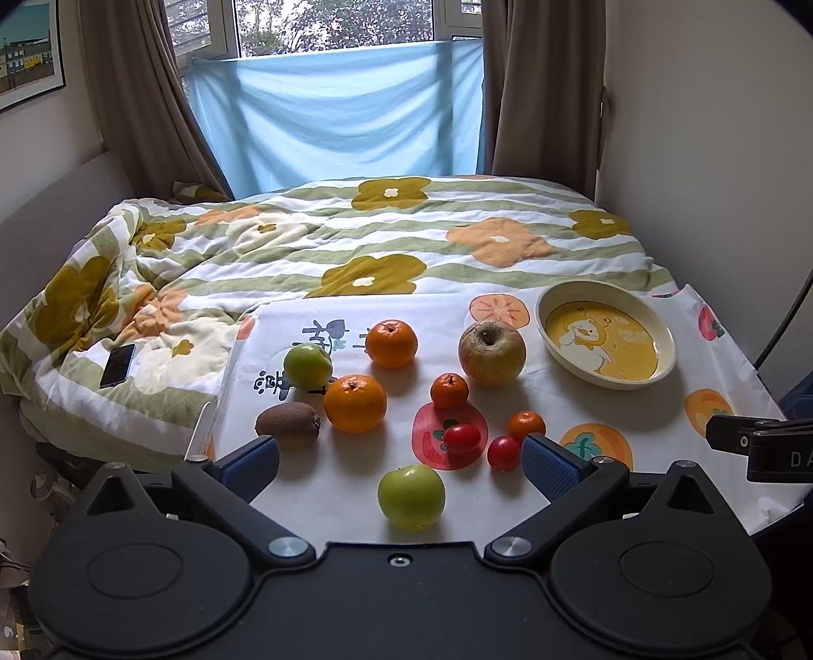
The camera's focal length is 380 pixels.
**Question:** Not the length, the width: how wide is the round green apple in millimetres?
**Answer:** 53mm.

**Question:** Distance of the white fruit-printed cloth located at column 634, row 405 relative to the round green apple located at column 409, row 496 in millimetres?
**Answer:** 284mm.

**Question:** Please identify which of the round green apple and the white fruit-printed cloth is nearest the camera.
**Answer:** The round green apple.

